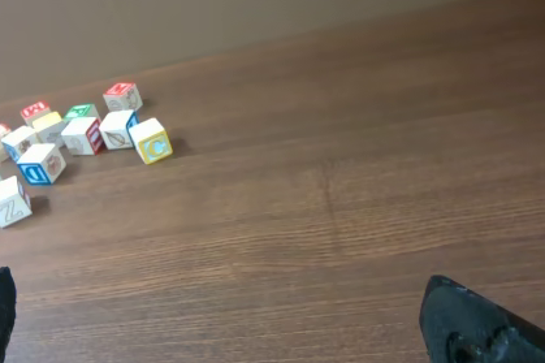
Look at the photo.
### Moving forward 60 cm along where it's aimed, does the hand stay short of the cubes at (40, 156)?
No.

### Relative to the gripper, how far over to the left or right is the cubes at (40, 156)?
Left by 17.8 cm.

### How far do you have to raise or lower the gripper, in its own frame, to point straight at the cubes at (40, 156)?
Down by 11.6 cm.

